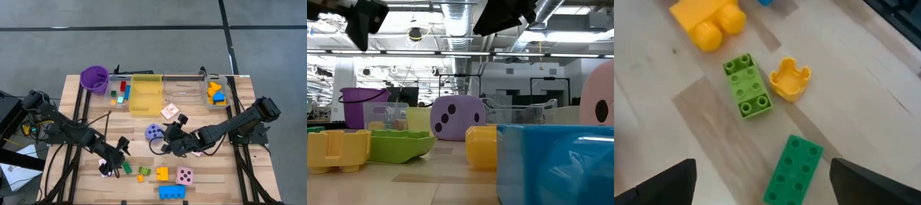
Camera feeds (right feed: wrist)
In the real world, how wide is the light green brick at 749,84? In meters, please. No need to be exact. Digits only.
0.03
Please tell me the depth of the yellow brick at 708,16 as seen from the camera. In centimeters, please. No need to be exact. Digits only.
23
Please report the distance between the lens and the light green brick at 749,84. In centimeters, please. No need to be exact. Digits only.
22
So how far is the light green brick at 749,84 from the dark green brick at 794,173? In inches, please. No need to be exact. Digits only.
4
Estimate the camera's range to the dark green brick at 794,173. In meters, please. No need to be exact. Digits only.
0.19
